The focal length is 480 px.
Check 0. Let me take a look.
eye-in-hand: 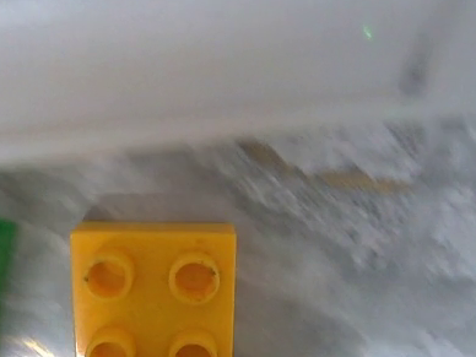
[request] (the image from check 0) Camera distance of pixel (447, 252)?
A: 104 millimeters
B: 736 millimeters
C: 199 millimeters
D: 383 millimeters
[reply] A
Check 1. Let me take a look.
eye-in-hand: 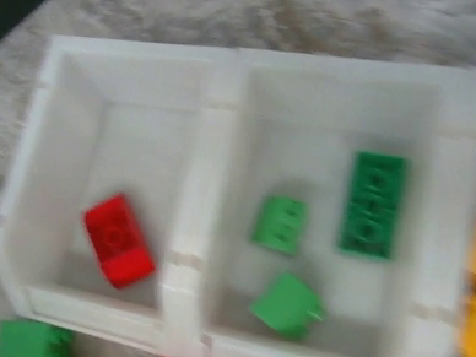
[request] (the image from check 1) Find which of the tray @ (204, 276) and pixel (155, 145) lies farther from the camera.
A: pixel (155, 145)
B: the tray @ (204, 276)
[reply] A
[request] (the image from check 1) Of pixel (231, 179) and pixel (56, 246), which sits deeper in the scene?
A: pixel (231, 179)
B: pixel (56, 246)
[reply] B
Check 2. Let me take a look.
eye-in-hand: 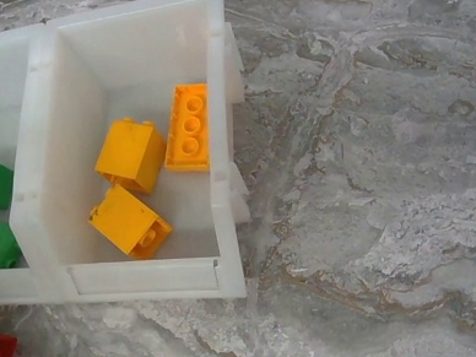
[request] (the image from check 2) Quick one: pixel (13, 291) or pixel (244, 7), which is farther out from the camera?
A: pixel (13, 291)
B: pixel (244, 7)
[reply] B
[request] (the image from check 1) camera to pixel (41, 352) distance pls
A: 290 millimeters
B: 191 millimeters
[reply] A
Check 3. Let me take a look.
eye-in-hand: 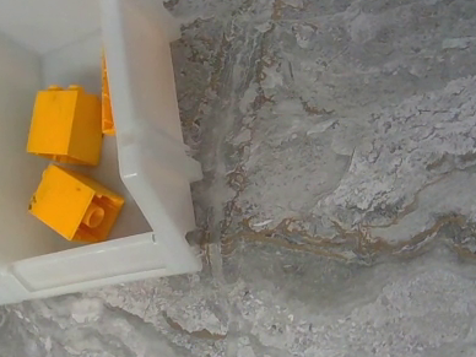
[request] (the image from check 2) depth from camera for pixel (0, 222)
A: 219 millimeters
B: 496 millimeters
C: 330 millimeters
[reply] C
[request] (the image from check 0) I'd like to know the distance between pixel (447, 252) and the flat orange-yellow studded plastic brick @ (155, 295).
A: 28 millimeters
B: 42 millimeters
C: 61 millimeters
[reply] C
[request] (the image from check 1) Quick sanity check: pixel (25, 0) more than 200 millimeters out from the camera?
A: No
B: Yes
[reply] B
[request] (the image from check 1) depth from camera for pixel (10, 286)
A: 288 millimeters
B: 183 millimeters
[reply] A
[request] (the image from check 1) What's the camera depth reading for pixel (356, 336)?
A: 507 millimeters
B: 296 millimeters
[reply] B
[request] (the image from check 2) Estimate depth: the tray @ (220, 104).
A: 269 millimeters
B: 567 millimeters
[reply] A
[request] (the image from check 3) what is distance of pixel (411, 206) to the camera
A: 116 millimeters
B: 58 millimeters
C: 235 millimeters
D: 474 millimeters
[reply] C
